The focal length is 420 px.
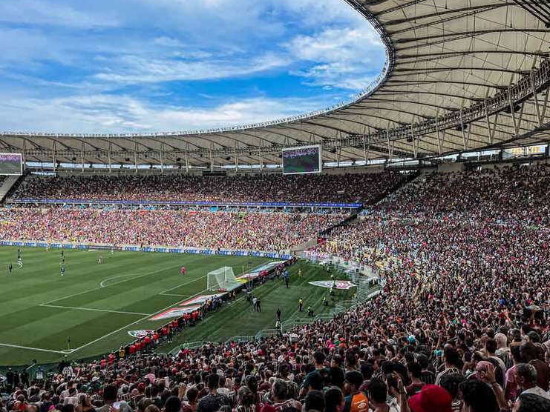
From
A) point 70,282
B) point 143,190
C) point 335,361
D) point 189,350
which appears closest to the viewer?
point 335,361

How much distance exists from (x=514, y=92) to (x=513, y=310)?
1710 cm

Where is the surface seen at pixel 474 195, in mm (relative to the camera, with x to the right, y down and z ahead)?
(21861, -1096, 46329)

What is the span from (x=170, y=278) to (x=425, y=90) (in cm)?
2501

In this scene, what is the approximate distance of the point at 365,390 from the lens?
5.16 m

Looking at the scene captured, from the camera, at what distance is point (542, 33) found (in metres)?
19.3

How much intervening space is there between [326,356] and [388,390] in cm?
544

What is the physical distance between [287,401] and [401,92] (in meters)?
32.0

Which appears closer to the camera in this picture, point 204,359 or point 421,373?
point 421,373

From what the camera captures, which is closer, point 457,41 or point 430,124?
point 457,41

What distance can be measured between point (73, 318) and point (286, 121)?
31.0 m

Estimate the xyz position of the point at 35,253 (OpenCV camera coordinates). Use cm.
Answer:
(-2741, 549, 4854)

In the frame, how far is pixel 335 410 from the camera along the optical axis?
4.16 meters

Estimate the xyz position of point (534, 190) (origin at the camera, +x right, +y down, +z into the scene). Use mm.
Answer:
(26086, -1601, 42483)

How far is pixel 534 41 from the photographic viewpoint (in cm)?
2032

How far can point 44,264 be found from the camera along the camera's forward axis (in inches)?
1633

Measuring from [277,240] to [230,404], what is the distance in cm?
4428

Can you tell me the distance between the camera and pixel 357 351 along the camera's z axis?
9.90 m

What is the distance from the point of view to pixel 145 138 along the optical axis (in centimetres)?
6135

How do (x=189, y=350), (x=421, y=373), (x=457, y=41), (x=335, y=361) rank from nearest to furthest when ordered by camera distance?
1. (x=421, y=373)
2. (x=335, y=361)
3. (x=189, y=350)
4. (x=457, y=41)

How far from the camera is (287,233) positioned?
52.1 meters

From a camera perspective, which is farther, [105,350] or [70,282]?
[70,282]

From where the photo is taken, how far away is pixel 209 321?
2395 cm
